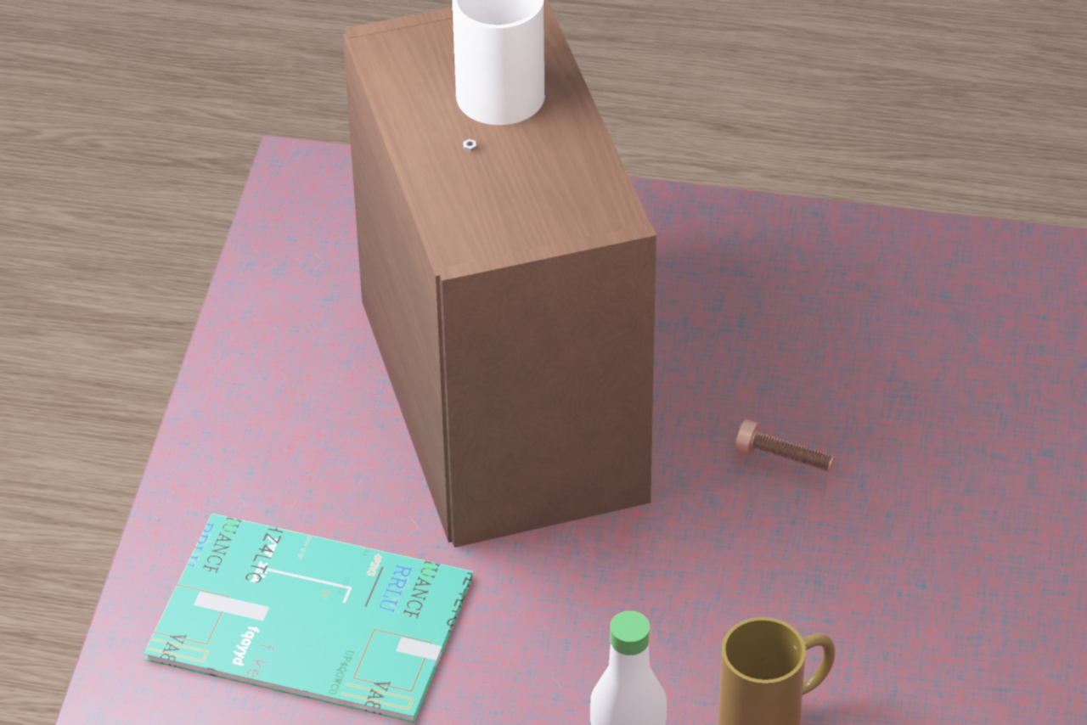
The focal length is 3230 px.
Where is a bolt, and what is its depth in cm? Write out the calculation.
Location: (779, 446)
Edges: (737, 434), (834, 463)
Apparent size = sqrt((834 - 737)**2 + (463 - 434)**2) = 101 px
Actual size ~ 9.0 cm
Distance = focal length * actual size / apparent size = 3230 * 9.0 / 101 = 287.8 cm
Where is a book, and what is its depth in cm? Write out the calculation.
Location: (310, 617)
Edges: (177, 585), (444, 647)
Apparent size = sqrt((444 - 177)**2 + (647 - 585)**2) = 274 px
Actual size ~ 24.2 cm
Distance = focal length * actual size / apparent size = 3230 * 24.2 / 274 = 285.3 cm
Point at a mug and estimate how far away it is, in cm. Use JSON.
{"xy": [768, 672], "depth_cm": 269.7}
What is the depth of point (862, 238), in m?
3.10
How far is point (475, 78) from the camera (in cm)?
270.1
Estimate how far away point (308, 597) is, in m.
2.79
